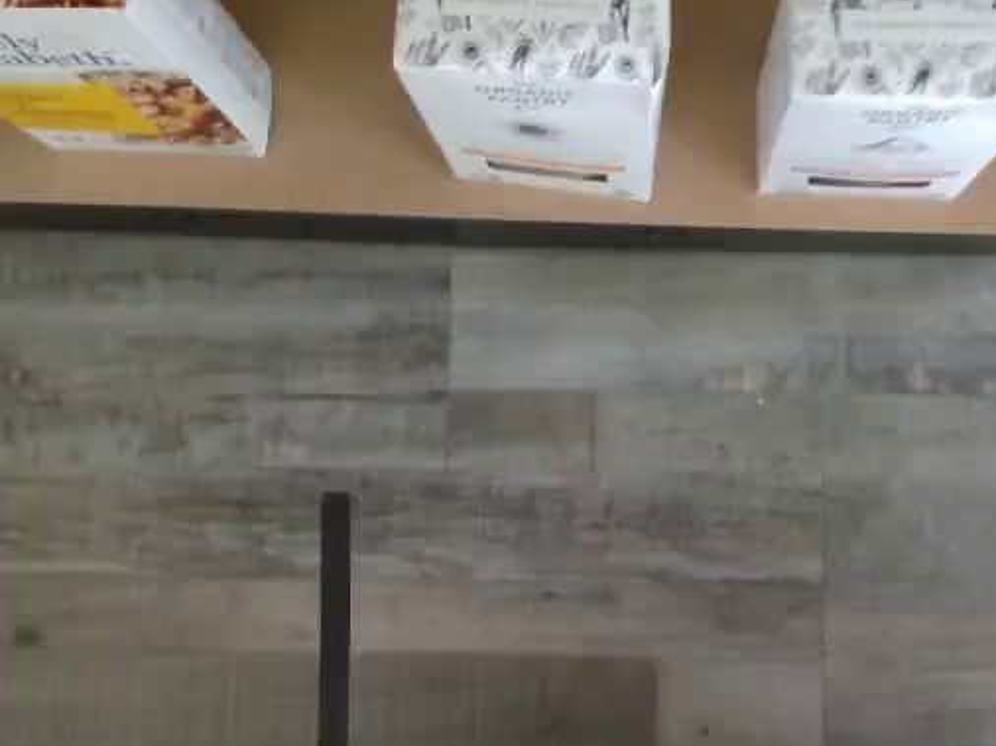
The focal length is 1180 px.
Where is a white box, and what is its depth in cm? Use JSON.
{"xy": [534, 60], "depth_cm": 54.1}
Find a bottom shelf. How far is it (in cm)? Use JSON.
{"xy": [353, 148], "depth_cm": 72.3}
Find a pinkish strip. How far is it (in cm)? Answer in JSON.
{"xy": [910, 176], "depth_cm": 66.3}
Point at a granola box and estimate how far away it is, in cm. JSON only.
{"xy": [128, 42], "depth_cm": 55.7}
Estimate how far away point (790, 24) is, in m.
0.55
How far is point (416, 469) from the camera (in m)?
0.78
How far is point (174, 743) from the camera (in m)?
0.76
